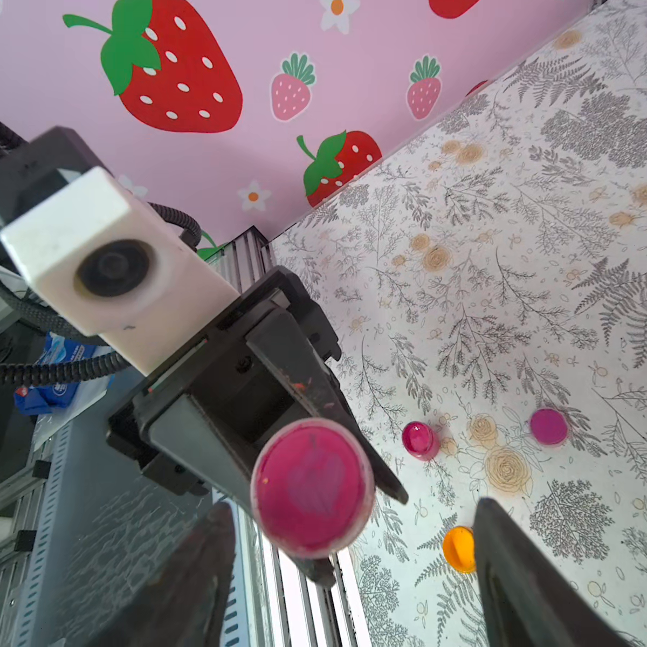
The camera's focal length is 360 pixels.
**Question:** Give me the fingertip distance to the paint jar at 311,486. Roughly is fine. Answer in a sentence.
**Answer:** From the end effector fingertips to the paint jar at 311,486 it is 14 mm.

